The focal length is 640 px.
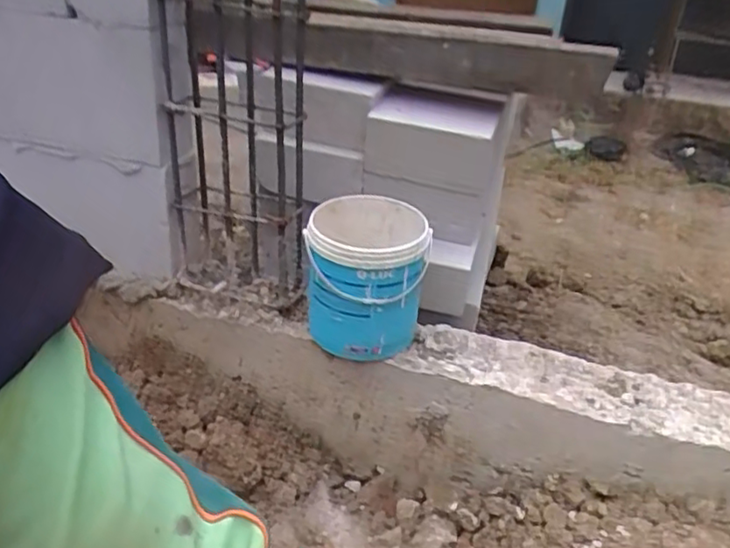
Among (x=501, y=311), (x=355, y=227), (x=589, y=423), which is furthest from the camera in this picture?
(x=501, y=311)

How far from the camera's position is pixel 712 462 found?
0.87m

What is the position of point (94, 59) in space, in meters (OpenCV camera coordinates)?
(-0.386, -0.306, 0.913)

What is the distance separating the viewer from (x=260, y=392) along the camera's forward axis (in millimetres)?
1058

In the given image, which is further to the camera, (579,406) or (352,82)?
(352,82)

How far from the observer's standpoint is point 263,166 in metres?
1.04

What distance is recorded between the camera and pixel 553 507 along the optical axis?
91.5 cm

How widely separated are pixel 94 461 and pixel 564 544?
0.79 metres

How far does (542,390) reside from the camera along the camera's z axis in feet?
3.04

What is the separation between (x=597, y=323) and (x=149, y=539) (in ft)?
4.31

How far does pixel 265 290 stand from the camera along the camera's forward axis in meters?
1.05

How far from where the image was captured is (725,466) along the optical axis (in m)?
0.87

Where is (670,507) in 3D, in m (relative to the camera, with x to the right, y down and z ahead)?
(0.424, 0.324, 0.887)

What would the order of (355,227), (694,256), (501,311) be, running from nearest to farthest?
(355,227) → (501,311) → (694,256)

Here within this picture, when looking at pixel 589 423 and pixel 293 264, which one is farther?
pixel 293 264

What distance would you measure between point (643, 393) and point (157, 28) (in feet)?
2.83

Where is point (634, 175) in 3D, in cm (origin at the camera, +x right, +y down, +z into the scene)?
(106.2, -38.8, 252.2)

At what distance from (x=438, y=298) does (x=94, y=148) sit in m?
0.59

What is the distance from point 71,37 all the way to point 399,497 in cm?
84.6

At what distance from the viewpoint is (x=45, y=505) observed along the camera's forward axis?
0.753 feet

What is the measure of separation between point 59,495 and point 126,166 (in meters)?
0.82

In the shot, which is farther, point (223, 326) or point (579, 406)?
point (223, 326)

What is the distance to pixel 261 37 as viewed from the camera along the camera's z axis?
91.2cm
